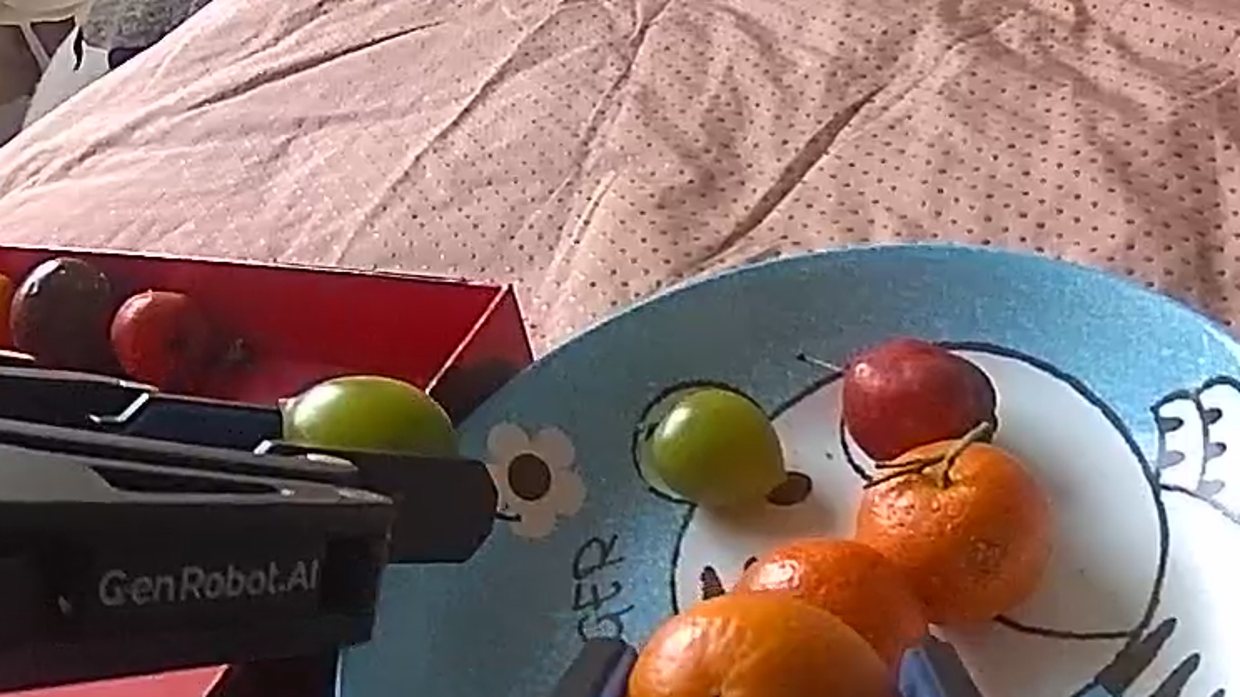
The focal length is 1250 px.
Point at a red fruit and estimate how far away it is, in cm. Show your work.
Location: (907, 392)
Edge pixels: (843, 415), (982, 371)
Size in pixels = sqrt((982 - 843)^2 + (415 - 371)^2) = 146 px
True size: about 3.2 cm
Distance from the camera = focal length * true size / size in pixels = 1250 * 3.2 / 146 = 27.4 cm
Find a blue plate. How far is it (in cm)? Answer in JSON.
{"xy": [1212, 596], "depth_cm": 23.9}
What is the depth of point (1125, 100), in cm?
36.9
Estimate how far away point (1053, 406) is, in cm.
28.5
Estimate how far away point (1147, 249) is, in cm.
31.3
